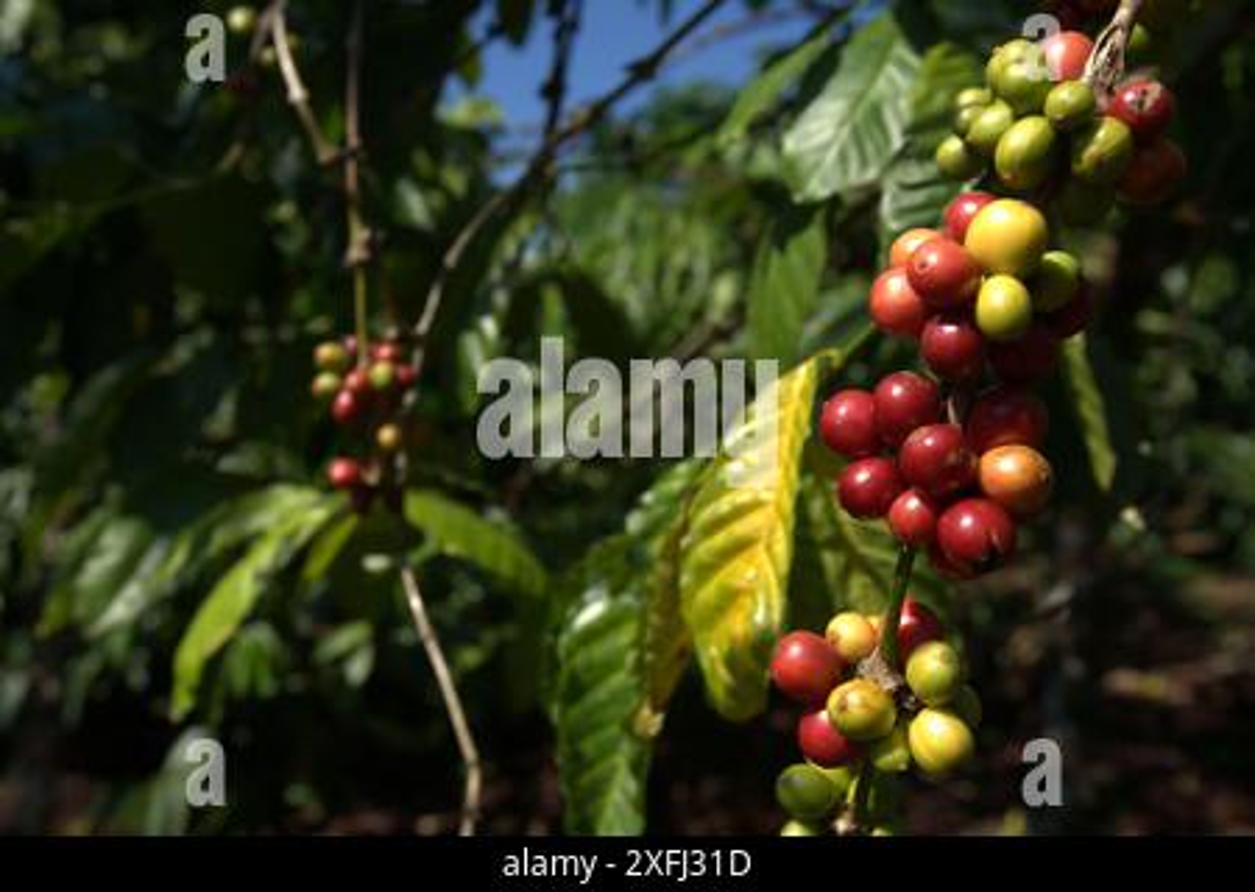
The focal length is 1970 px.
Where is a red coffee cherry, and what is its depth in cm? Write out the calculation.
Pixel: (1008, 419)
Edge pixels: (969, 427), (1047, 413)
Size in pixels = √((1047 - 969)² + (427 - 413)²) = 79 px
Real size ≈ 1.4 cm
Distance from the camera = focal length × real size / size in pixels = 1970 × 1.4 / 79 = 34.9 cm
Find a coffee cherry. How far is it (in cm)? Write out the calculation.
Pixel: (938, 461)
Edge pixels: (902, 444), (974, 475)
Size in pixels = √((974 - 902)² + (475 - 444)²) = 78 px
Real size ≈ 1.4 cm
Distance from the camera = focal length × real size / size in pixels = 1970 × 1.4 / 78 = 35.4 cm
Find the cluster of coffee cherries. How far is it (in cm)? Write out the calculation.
Pixel: (932, 416)
Edge pixels: (932, 561), (1002, 199)
Size in pixels = √((1002 - 932)² + (561 - 199)²) = 369 px
Real size ≈ 6.6 cm
Distance from the camera = focal length × real size / size in pixels = 1970 × 6.6 / 369 = 35.2 cm
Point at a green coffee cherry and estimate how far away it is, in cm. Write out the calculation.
Pixel: (1024, 154)
Edge pixels: (1013, 188), (1038, 115)
Size in pixels = √((1038 - 1013)² + (188 - 115)²) = 77 px
Real size ≈ 1.4 cm
Distance from the camera = focal length × real size / size in pixels = 1970 × 1.4 / 77 = 35.8 cm
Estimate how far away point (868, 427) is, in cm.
36.8
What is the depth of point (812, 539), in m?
0.477
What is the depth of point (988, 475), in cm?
34.8
